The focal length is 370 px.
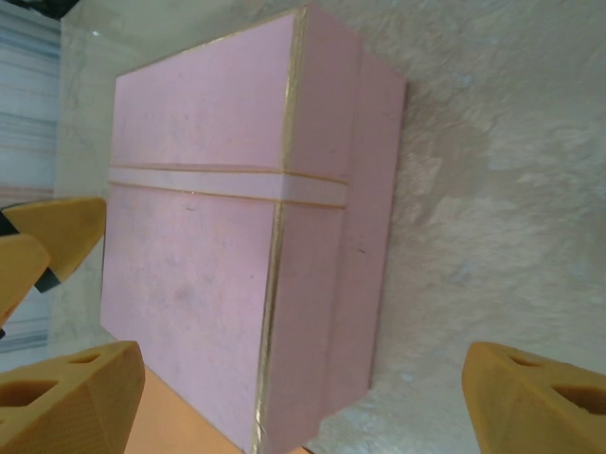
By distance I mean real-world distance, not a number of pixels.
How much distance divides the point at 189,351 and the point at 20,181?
0.57 m

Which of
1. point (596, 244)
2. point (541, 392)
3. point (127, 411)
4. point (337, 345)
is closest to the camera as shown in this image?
point (541, 392)

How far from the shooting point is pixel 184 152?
156 mm

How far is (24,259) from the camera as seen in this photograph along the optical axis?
6.07 inches

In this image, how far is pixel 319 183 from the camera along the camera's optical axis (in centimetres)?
12.6

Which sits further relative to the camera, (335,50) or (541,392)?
(335,50)

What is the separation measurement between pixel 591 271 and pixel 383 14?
13.6 centimetres

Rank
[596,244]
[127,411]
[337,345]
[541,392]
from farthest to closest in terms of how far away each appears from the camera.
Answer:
[337,345], [596,244], [127,411], [541,392]

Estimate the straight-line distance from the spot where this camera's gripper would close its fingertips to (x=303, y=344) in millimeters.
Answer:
38

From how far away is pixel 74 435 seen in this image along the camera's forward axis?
0.226 ft

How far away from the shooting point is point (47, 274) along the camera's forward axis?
247 millimetres

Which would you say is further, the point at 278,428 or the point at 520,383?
the point at 278,428

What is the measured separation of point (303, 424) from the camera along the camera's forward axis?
5.37 inches

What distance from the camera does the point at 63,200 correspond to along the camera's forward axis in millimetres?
242

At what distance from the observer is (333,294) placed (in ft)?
0.46

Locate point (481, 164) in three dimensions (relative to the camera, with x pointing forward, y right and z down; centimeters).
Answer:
(14.1, 6.9, -2.3)

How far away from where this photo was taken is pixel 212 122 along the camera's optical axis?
142mm

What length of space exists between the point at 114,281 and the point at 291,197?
14.2cm

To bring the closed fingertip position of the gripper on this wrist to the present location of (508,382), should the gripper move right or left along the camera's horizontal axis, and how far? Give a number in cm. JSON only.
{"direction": "right", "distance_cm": 4.2}

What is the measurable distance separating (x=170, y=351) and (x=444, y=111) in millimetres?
153

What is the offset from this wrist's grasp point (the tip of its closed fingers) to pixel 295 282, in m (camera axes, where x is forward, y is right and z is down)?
(0.031, -0.002, -0.015)

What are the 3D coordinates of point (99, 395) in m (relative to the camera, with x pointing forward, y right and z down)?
(0.077, -0.042, 0.036)

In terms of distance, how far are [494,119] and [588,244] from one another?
2.11 inches

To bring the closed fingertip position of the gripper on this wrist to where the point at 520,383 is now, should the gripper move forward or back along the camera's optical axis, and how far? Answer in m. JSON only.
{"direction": "back", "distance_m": 0.022}

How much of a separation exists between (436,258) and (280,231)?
7.2 cm

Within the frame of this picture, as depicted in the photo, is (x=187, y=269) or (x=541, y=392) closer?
(x=541, y=392)

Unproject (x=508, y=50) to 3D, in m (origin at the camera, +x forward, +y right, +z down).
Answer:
(0.135, 0.076, -0.064)
